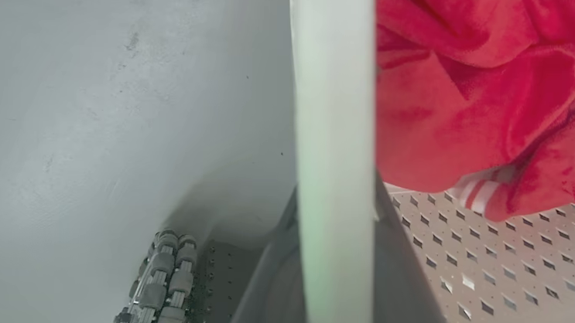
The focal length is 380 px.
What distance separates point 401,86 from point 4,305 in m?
0.526

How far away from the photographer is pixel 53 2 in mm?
371

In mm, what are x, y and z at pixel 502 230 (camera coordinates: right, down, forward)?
(130, 43, 215)

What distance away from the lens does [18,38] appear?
379mm

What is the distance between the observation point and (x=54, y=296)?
1.609 ft

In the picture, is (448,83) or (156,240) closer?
(448,83)

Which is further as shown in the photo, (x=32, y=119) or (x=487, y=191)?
(x=32, y=119)

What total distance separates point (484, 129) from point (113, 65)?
1.149ft

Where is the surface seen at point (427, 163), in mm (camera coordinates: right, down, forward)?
(78, 1, 203)

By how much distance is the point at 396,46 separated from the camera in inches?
7.65

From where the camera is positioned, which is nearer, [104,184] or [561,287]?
[561,287]

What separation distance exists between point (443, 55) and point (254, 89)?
268mm

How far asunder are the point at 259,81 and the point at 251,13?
7.1 centimetres

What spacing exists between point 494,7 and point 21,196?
1.555 feet

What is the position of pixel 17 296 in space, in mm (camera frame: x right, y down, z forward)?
(-307, 155, 483)

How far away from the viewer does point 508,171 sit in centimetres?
21.9

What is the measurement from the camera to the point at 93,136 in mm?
421

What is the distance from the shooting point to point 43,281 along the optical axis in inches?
18.92

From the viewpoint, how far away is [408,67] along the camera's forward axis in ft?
0.610

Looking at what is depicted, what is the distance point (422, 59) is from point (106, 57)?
0.322 m

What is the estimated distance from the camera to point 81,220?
45.6cm
